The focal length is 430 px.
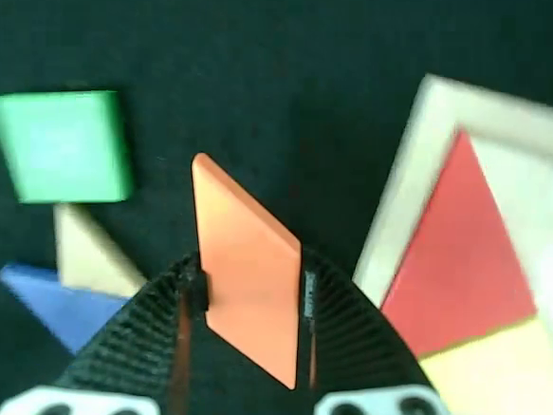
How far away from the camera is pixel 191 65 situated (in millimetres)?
138

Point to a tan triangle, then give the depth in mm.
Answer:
(89, 257), 164 mm

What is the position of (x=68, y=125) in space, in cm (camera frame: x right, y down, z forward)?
(-6.9, -2.7, 14.2)

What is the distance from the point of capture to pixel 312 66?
136mm

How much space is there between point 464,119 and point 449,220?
0.035m

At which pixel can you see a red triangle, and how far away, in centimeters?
(463, 241), 15.2 centimeters

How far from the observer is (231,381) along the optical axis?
18.8cm

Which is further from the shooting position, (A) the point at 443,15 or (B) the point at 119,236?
(B) the point at 119,236

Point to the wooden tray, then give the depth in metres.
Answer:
[402, 191], 0.145 metres

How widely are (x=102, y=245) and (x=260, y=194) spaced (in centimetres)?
6.4

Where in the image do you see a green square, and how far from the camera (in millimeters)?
[60, 146], 145 millimeters

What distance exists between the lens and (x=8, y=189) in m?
0.160

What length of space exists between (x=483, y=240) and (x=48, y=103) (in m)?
0.154

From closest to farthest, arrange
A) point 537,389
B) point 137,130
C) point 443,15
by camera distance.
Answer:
point 443,15
point 137,130
point 537,389

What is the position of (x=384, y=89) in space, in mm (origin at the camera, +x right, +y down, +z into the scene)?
(34, -37, 137)

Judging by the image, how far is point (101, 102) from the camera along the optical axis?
0.139 metres

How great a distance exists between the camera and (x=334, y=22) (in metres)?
0.130

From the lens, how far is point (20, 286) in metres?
0.172

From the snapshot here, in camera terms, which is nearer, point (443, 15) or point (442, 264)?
point (443, 15)

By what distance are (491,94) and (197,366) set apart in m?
0.153

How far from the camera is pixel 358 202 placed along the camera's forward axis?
5.99 inches

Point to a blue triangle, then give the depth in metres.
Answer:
(50, 300), 0.174 metres
